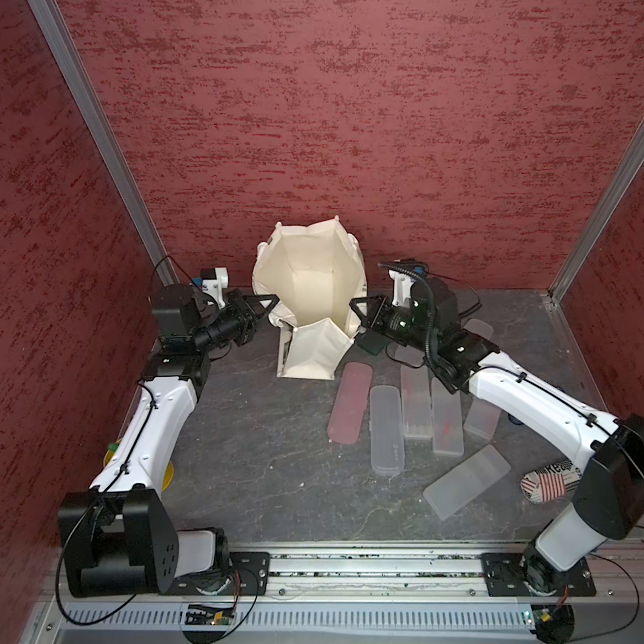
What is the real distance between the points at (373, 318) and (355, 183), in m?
0.46
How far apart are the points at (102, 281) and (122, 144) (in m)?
0.32
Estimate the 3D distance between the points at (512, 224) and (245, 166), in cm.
70.3
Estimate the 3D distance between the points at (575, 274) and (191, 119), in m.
1.10
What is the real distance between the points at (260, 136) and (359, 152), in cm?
22.3
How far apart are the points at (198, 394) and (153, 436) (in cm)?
12.3
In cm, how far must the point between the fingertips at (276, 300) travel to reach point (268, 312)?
4.2
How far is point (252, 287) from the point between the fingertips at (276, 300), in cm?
5.2
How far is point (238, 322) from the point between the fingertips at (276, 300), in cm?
10.1
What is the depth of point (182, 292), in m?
0.61
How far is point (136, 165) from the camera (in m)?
0.96
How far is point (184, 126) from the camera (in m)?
0.88
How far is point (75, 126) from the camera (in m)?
0.83
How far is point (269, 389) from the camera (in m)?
1.02
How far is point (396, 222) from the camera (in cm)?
106.3
